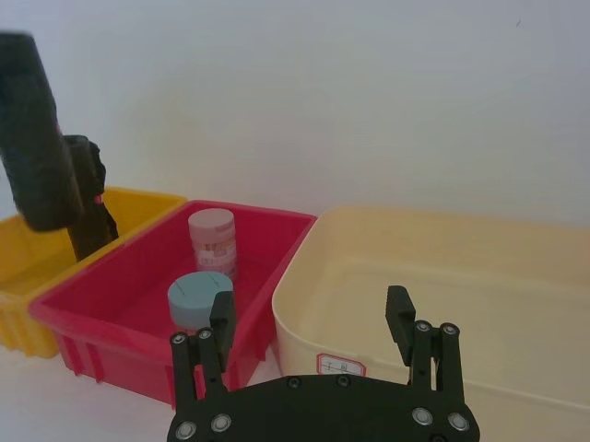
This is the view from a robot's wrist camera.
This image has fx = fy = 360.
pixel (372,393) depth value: 0.108 m
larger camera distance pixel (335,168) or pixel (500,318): pixel (335,168)
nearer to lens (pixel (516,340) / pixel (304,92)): pixel (516,340)
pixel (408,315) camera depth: 0.156 m
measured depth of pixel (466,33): 0.383 m
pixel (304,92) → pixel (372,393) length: 0.409 m
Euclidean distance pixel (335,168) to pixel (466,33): 0.212 m
